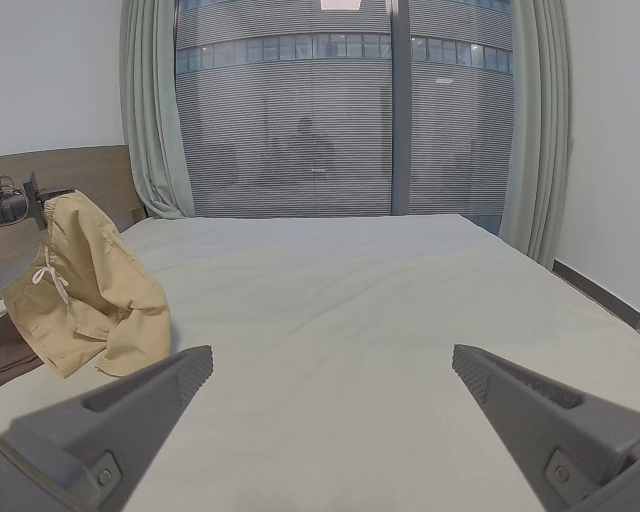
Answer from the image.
Taking depth into account, what's the distance between point x=381, y=413 and point x=290, y=113 (cm)?
=> 150 centimeters.
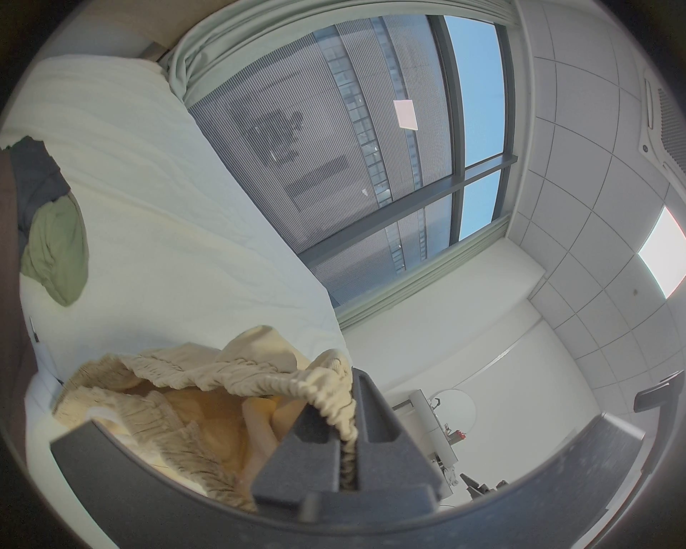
Taking depth into account, what's the distance between point x=463, y=280 and point x=297, y=301 (cm)?
=> 212 centimeters.
